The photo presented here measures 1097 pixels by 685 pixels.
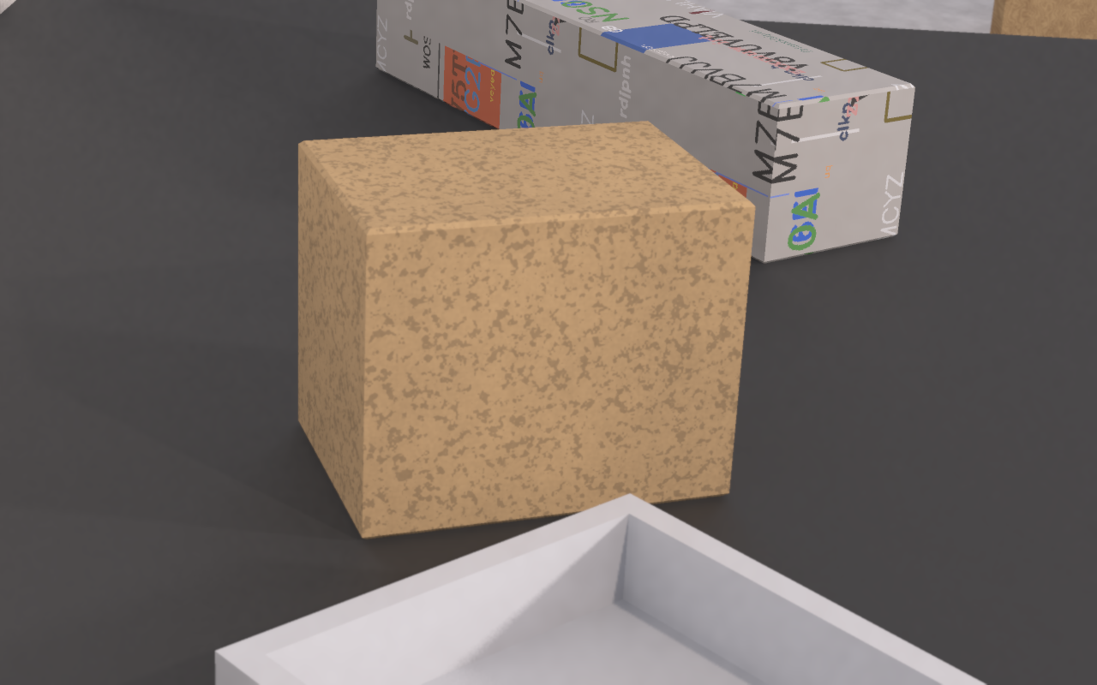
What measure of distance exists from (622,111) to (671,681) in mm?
232

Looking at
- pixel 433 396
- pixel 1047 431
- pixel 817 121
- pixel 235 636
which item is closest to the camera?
pixel 235 636

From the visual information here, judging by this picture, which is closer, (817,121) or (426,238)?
(426,238)

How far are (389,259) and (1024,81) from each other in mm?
356

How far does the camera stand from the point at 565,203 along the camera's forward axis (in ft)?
1.122

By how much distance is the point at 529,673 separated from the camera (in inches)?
12.08

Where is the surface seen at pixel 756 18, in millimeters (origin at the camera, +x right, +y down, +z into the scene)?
(335, -523, 3351)

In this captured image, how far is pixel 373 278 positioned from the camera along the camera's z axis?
329 millimetres

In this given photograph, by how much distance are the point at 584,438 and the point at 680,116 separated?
0.158 meters

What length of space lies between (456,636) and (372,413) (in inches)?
1.92

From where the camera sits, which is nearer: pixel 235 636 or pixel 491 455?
pixel 235 636

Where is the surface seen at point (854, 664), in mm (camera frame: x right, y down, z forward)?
(43, 45, 293)

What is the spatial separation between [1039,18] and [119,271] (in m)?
2.892

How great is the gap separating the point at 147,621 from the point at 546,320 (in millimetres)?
80

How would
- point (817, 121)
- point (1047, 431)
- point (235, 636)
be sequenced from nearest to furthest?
point (235, 636) < point (1047, 431) < point (817, 121)

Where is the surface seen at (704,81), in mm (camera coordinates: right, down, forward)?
(36, -61, 483)

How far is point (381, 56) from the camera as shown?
60.8cm

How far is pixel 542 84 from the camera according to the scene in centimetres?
54.0

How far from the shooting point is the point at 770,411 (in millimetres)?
403

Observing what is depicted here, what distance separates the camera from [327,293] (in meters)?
0.355

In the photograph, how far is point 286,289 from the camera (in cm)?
44.9

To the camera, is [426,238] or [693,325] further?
[693,325]

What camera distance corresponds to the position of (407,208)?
0.336 meters
